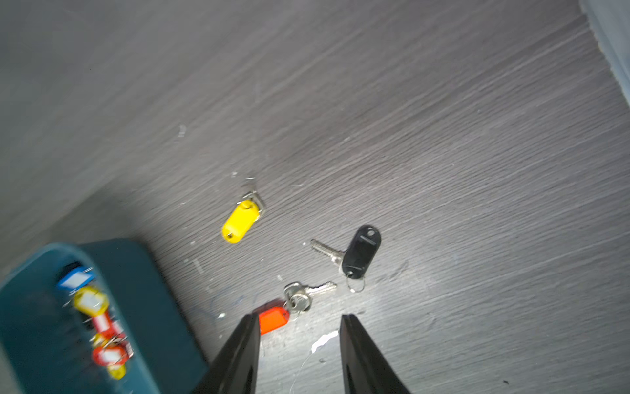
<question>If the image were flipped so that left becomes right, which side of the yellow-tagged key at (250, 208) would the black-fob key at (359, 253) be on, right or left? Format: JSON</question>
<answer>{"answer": "left"}</answer>
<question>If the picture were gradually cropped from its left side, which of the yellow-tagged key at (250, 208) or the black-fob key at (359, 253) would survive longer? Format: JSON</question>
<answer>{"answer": "the black-fob key"}</answer>
